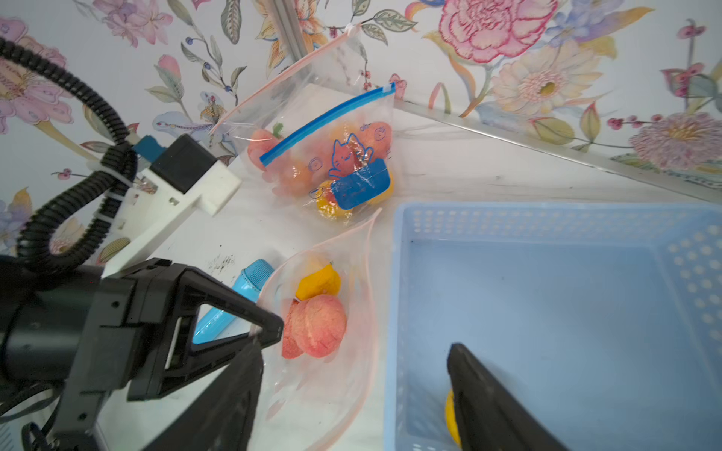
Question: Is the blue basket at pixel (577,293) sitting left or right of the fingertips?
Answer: Right

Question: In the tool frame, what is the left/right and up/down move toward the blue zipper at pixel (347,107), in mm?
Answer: Left: 11 millimeters, then up: 56 millimeters

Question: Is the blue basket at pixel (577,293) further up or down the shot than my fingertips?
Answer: Up

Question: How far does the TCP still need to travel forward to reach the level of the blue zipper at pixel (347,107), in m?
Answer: 0.335 meters

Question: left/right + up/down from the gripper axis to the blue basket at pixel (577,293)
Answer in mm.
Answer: Right: 279 millimeters, then down: 133 millimeters

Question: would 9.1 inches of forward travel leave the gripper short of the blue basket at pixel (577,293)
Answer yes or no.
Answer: No

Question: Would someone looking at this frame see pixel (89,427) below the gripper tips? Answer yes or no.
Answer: Yes

